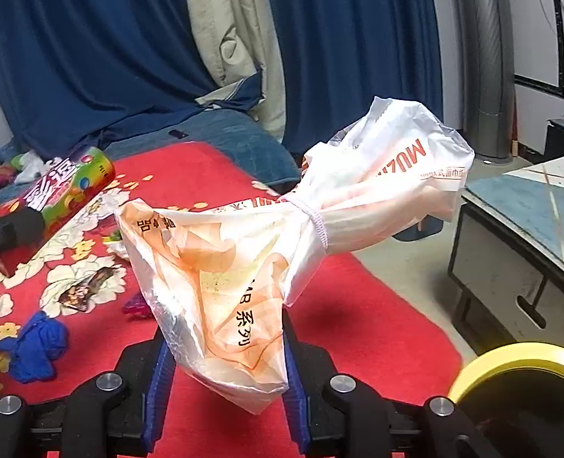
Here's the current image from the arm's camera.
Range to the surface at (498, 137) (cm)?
roughly 188.2 cm
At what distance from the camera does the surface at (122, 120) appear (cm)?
roughly 146.1 cm
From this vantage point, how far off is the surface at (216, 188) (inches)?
roughly 19.8 in
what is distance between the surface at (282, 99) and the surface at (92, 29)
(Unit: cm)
roughly 112.6 cm
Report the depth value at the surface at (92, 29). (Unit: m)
roughly 1.306 m
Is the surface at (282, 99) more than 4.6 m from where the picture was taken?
no
